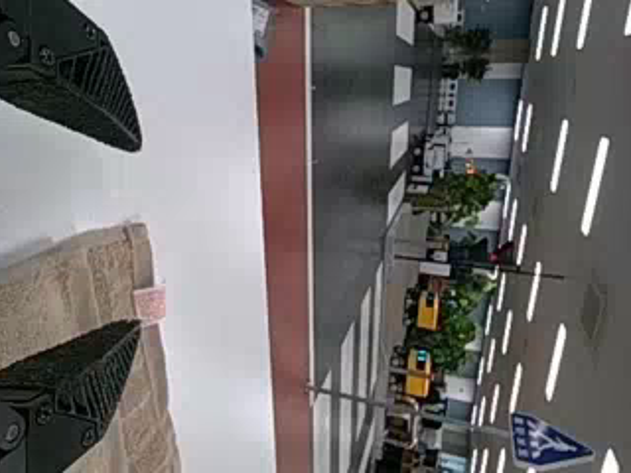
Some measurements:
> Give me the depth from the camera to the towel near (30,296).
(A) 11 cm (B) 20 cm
(B)
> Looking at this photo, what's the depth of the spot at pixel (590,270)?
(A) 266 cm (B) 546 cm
(B)
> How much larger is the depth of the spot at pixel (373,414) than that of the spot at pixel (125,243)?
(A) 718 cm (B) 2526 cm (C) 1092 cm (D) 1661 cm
(A)
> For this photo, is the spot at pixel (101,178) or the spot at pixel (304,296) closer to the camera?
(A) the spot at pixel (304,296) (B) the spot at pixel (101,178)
(B)
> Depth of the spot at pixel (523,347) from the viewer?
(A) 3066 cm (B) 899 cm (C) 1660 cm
(B)
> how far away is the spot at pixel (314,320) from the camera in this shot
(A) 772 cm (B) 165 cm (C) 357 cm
(C)
